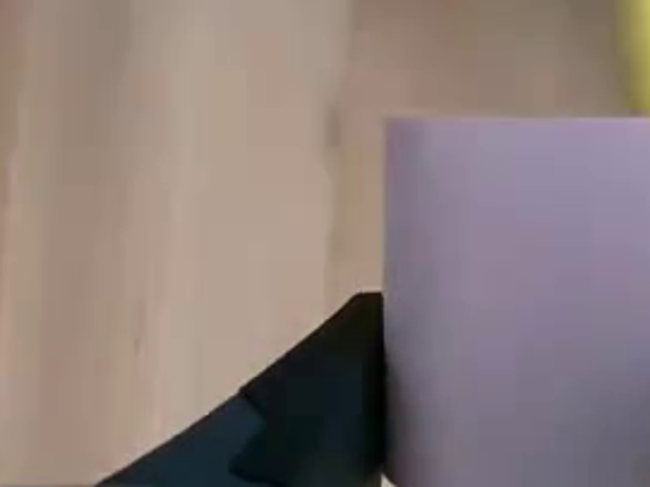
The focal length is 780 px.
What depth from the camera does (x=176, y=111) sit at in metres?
0.216

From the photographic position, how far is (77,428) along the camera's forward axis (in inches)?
8.79

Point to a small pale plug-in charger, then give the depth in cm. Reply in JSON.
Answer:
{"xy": [555, 303], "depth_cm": 7.8}

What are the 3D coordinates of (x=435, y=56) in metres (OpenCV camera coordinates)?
(0.029, -0.050, 0.203)

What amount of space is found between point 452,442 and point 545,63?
0.143m

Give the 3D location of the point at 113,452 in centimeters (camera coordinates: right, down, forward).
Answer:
(-5.4, 5.4, 22.2)

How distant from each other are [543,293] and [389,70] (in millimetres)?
138

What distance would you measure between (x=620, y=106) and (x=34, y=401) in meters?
0.174

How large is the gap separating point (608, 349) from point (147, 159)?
0.162 metres

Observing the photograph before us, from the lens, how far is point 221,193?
8.44 inches

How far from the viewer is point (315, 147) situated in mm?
210

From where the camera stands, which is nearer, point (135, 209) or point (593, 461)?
point (593, 461)

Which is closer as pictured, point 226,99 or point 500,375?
point 500,375

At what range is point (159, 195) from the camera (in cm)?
21.7

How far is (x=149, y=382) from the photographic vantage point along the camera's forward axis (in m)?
0.220

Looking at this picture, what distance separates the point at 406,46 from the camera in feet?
0.671

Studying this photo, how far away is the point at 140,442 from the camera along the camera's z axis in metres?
0.221
